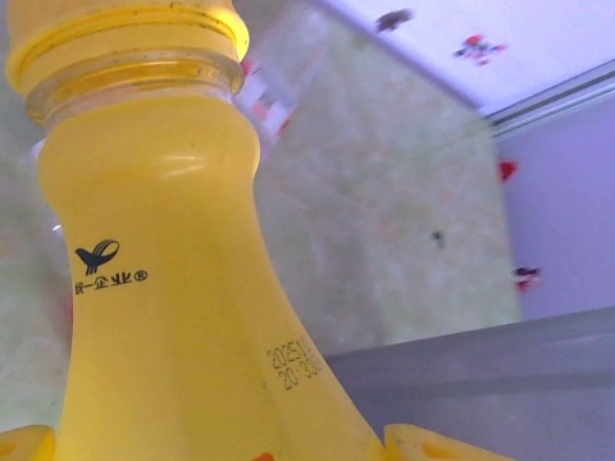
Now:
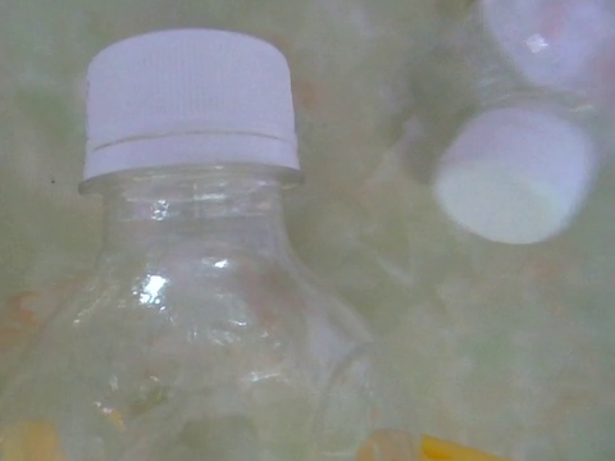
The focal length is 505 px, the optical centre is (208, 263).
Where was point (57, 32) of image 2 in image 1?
[9, 138]
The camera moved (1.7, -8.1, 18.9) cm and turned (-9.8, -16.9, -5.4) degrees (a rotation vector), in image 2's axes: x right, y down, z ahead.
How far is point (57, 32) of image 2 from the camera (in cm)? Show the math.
Same point in image 1: (9, 138)
Lens distortion: small
Corrected for the turn = (9, 138) rotated by (9.8, 16.9, 5.4) degrees = (177, 41)
Shift in x = 177 - 57 = 120 px
Pixels from centre = 177 - 208 = -31 px
Depth = (focal length · move right - pixels from centre · move ahead) / shift = (505 · 1.7 - (-31) · 18.9) / 120 = (858.5 - (-585.9)) / 120 = 1444.4 / 120 = 12.0 cm
